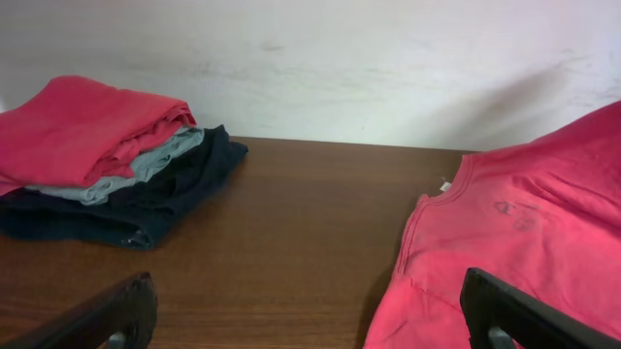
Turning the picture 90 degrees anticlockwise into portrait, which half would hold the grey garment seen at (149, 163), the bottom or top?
Bottom.

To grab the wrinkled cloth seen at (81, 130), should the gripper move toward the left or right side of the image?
Left.

